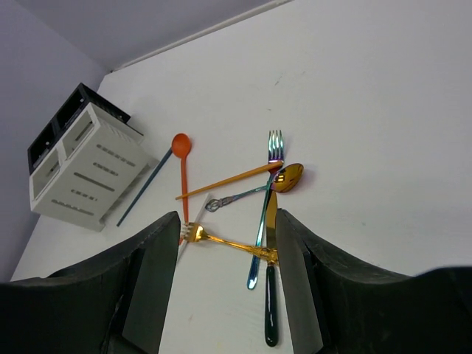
what is distance of the gold spoon @ [287, 177] to the camera
In centimetres, please. Just the number.

36

How far should you strafe to line up with the orange spoon @ [181, 143]? In centimetres, please. Just the number. Positive means right.

-9

left/right distance from the fingertips to the gold fork @ [195, 232]
In centimetres, please. Just the number. Count right as positive.

-5

Is the gold spoon @ [287, 177] sitting left or right of the fingertips?

right

